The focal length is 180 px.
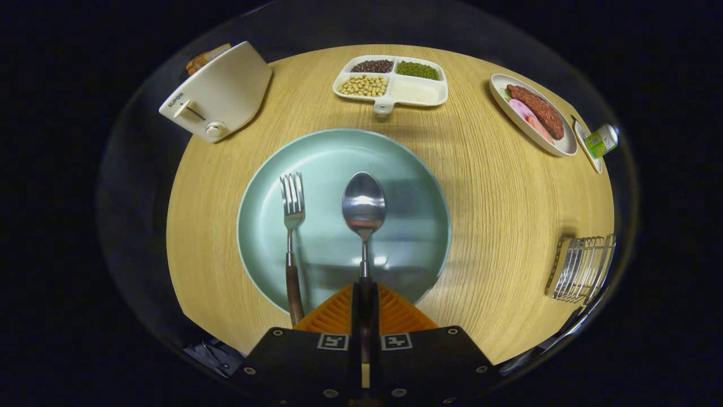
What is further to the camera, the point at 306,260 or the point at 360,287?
the point at 306,260

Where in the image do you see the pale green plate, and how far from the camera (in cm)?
(395,169), 17.7 cm

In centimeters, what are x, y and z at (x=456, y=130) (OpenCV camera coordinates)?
(11.3, -11.7, 19.4)

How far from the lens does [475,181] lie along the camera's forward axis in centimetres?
17.8

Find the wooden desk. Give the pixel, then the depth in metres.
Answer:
(497,215), 0.167 metres

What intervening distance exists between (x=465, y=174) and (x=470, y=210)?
0.05m

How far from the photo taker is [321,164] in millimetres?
192

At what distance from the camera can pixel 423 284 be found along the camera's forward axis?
14.6cm

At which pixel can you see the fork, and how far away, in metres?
(292,226), 0.178 metres

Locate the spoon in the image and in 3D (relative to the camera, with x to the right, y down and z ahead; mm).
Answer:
[364,206], at (-3, -5, 168)

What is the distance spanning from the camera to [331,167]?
19.1 cm

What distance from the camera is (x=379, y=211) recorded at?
167mm

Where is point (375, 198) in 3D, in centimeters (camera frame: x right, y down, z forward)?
(0.8, -1.4, 17.0)

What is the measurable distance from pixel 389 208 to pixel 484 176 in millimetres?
120

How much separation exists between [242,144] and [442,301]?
0.37m

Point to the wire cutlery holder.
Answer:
(581, 268)

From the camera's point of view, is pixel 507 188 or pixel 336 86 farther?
pixel 336 86

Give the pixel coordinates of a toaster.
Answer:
(217,93)

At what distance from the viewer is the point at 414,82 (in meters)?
0.20

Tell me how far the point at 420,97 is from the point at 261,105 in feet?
0.93

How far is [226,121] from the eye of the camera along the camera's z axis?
0.627 ft

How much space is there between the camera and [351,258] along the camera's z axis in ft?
0.57

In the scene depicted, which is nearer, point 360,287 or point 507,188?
point 360,287
